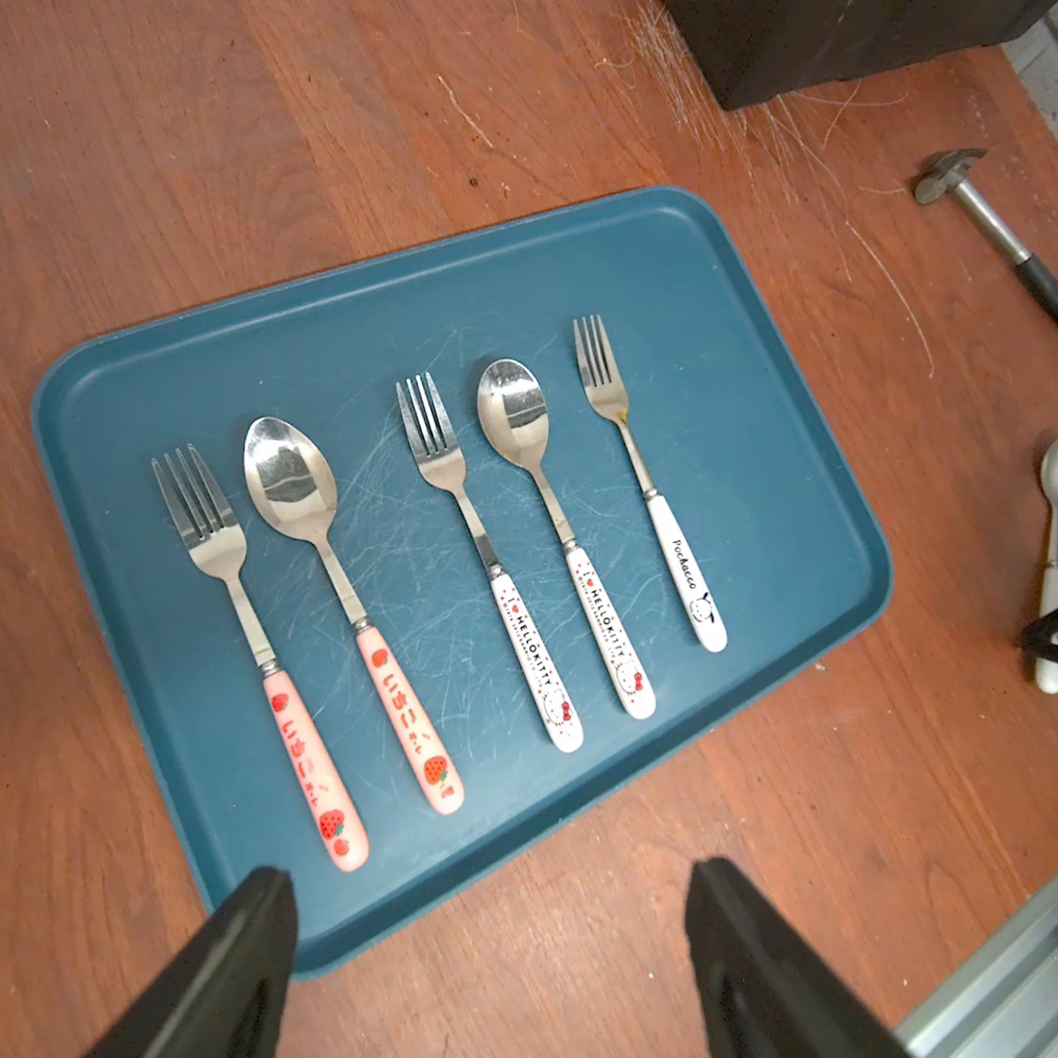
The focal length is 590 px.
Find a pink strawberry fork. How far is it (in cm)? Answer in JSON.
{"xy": [309, 763], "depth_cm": 24.5}
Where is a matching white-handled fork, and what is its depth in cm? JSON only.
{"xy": [646, 485], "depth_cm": 31.8}
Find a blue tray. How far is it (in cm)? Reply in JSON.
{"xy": [763, 459], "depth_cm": 34.7}
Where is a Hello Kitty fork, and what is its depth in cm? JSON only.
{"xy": [489, 569], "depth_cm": 28.6}
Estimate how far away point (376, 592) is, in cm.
27.6
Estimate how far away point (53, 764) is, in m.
0.234
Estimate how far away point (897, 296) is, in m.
0.410
